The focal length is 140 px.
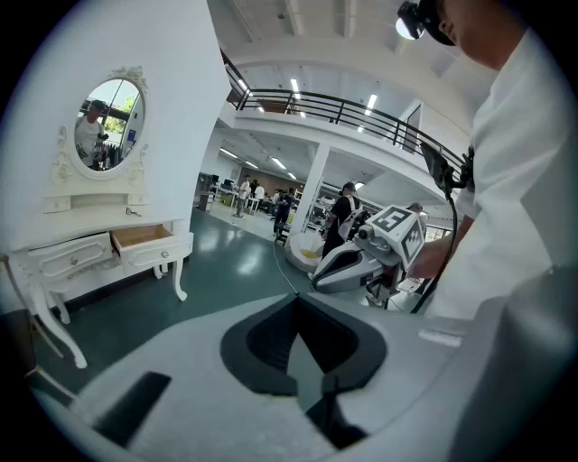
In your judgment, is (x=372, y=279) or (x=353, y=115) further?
(x=353, y=115)

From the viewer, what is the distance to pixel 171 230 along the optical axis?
782mm

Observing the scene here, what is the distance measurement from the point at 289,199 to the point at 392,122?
3.33 metres

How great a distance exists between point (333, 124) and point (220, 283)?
137.35 inches

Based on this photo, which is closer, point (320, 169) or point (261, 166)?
point (320, 169)

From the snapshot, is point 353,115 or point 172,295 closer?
point 172,295

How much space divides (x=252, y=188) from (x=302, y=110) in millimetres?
3286

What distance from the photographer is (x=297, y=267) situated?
8.236 ft

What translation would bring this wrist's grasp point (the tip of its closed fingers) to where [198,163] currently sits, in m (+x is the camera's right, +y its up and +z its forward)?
(-1.027, 0.769, 1.089)

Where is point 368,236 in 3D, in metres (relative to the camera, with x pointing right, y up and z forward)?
(0.118, -0.010, 0.199)

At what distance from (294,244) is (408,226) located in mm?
2615

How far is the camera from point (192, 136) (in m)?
0.98

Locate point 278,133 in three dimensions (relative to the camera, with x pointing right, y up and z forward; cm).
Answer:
(-34.2, 226.5, 275.6)

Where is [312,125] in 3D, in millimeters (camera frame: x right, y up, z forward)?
(420, 2249, 2484)

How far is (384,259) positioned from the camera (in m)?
0.17

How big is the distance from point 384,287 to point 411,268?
7.3 centimetres

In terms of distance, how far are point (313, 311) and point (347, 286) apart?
11.1 centimetres

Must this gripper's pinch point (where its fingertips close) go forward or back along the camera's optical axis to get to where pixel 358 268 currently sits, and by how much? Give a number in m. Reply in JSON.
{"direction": "forward", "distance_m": 0.072}

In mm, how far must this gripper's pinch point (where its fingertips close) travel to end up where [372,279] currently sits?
132

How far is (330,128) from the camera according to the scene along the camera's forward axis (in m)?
2.41

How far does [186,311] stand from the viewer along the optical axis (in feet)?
3.14

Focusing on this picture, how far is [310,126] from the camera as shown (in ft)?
8.24

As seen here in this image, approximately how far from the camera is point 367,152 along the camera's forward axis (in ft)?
7.71

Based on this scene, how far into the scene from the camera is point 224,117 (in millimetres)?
2631

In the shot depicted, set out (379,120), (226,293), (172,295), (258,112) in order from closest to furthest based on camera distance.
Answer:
(172,295), (226,293), (379,120), (258,112)

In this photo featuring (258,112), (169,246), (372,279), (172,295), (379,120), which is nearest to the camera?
(372,279)

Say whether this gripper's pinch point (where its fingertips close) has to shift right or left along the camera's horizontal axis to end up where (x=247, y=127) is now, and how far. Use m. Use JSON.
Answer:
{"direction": "left", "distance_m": 1.182}
